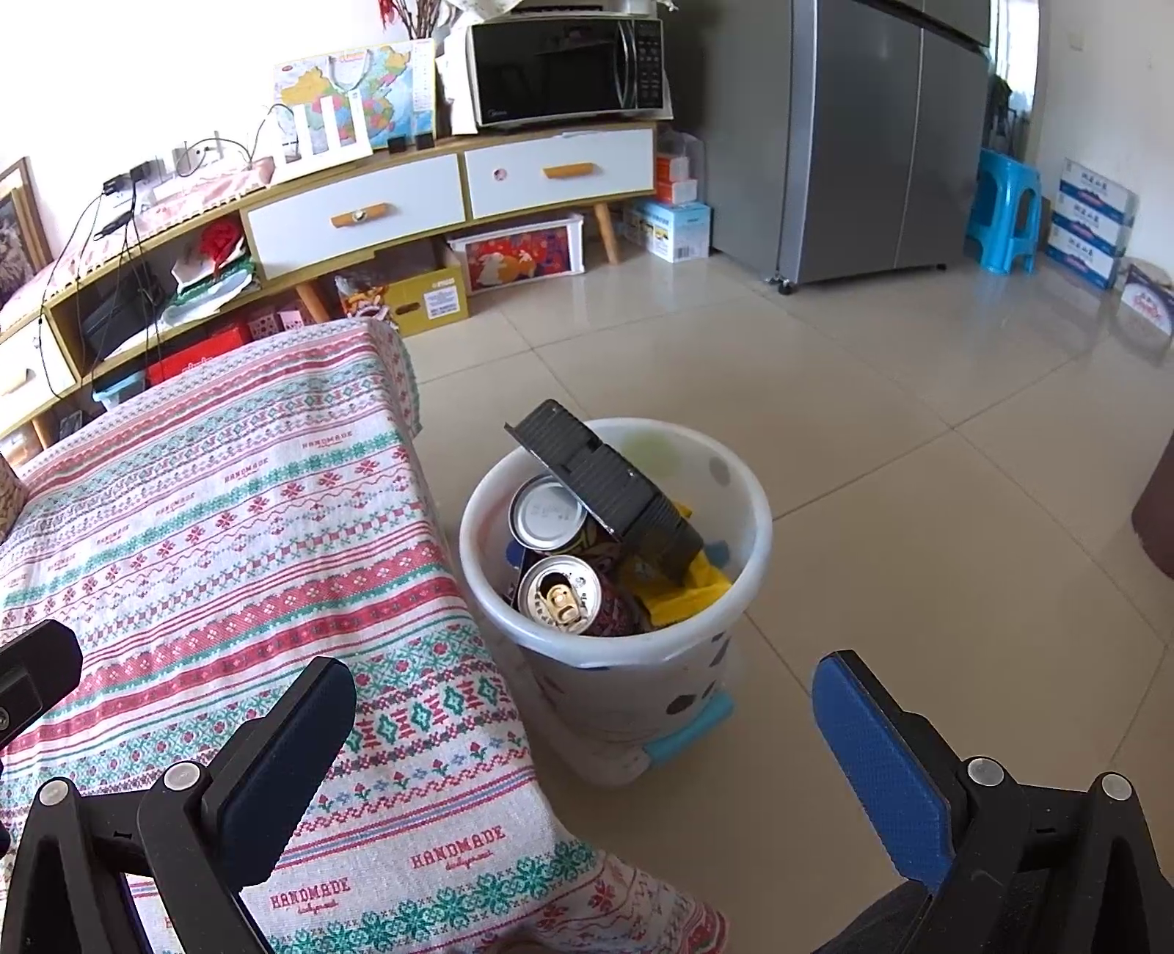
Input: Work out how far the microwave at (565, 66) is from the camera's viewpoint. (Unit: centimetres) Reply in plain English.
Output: The z-distance from the camera to the microwave at (565, 66) is 93.6 centimetres.
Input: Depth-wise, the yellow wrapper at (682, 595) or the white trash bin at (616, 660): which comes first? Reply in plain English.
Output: Between the yellow wrapper at (682, 595) and the white trash bin at (616, 660), the one more in the foreground is the white trash bin.
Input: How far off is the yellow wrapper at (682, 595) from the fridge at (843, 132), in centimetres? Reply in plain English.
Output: The distance separating the fridge at (843, 132) and the yellow wrapper at (682, 595) is roughly 123.2 centimetres.
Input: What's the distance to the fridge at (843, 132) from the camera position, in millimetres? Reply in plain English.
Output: In camera coordinates, the fridge at (843, 132) has a depth of 974 millimetres.
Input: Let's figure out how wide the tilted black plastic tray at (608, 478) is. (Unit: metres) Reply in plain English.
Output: The width of the tilted black plastic tray at (608, 478) is 0.036 metres.
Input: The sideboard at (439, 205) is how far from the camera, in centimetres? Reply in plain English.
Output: Along the camera's viewing axis, the sideboard at (439, 205) is 108.3 centimetres out.
